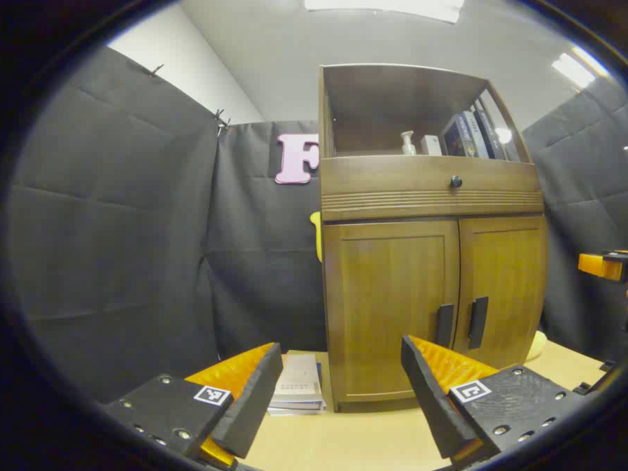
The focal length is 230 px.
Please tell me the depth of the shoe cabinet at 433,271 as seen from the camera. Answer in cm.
47.7 centimeters
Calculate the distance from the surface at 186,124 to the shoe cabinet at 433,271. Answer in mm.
1362 millimeters
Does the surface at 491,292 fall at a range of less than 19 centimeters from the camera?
Nope
